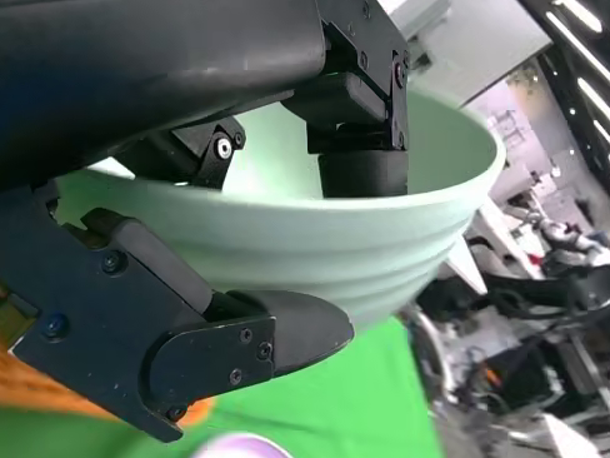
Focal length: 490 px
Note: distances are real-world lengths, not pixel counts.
- I'd like to know the distance between the spot at (540, 230) and the spot at (425, 18).
- They're about 1.58 m apart.
- I'm wondering how far the spot at (605, 190) is from the spot at (506, 40).
- 5.34 m or so.
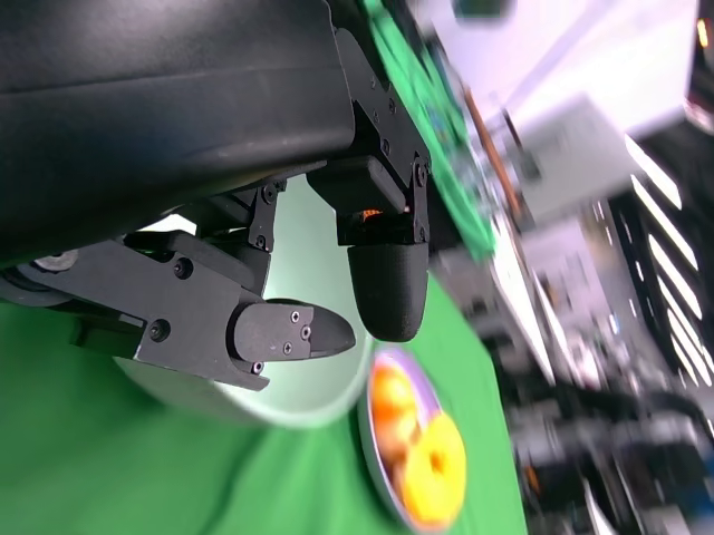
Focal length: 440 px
- I'd like to know the distance between the spot at (614, 291) and the spot at (598, 453).
- They're about 3.47 m apart.
- I'm wondering how far the spot at (230, 505) is from the spot at (556, 473).
- 3.33 m or so.
